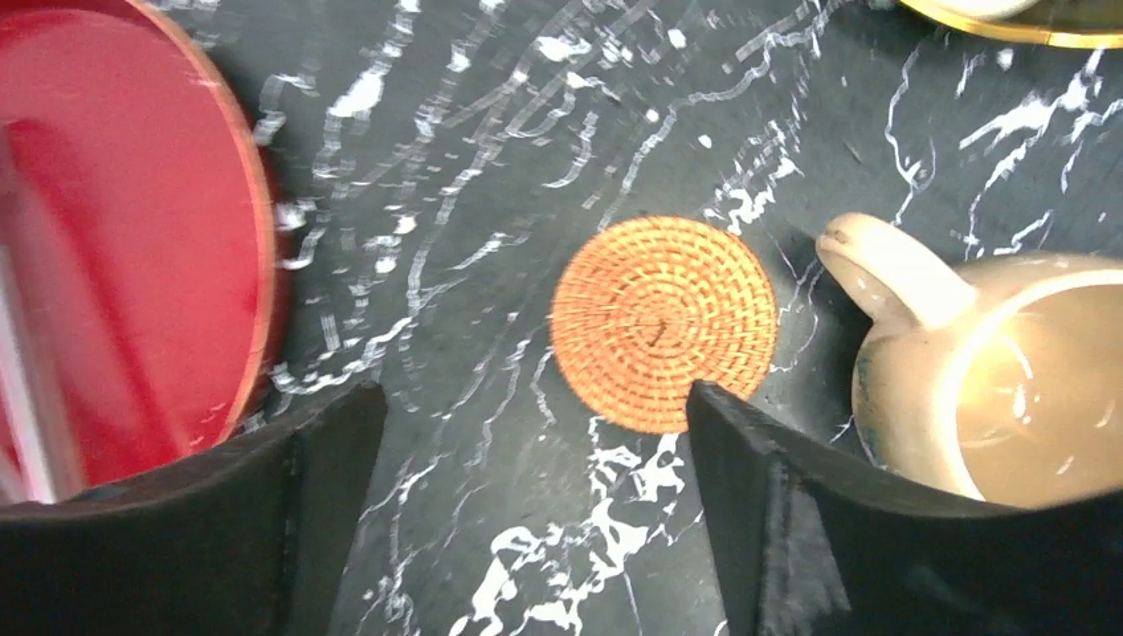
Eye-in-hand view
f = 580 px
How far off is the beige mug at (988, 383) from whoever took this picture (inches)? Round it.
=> ~9 inches.
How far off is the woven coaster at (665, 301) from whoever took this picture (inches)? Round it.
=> ~10 inches.
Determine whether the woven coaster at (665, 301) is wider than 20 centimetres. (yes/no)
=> No.
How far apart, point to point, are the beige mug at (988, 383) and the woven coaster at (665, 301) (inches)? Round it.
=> ~5 inches.
